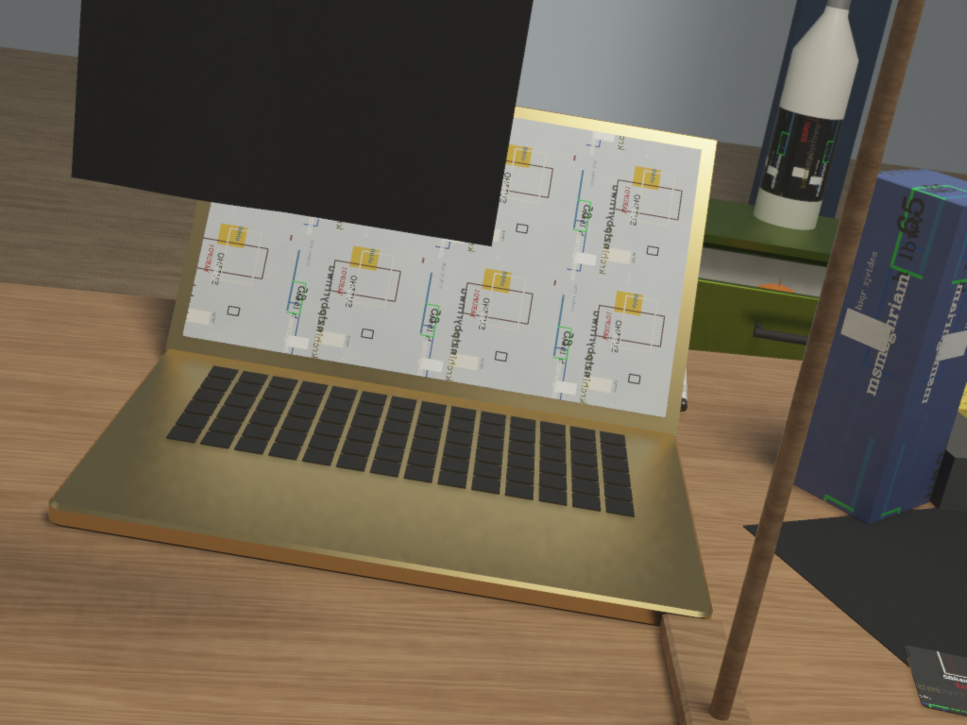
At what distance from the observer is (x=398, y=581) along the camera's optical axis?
0.660 m

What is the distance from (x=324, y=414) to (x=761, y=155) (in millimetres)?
3232

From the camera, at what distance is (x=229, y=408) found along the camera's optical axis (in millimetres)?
790

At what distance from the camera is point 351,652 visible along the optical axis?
60.1 cm

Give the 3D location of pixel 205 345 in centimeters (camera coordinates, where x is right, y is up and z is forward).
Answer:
(-17.9, 1.1, 86.3)

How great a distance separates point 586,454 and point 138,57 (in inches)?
16.45

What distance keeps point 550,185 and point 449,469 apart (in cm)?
23.2

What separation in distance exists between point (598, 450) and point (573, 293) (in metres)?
0.116

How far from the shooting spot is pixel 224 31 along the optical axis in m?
0.469

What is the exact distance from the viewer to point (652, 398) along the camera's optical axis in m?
0.869

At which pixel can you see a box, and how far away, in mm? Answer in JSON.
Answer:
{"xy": [894, 353], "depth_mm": 783}

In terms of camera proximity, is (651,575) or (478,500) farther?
(478,500)

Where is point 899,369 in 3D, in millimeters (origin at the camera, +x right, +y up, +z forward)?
(242, -4, 782)

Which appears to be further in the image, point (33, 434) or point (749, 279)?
point (749, 279)

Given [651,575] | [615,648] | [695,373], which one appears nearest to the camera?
[615,648]

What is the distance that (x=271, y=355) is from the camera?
0.863m

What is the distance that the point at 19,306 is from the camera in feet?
3.016

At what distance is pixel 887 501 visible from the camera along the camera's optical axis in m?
0.816
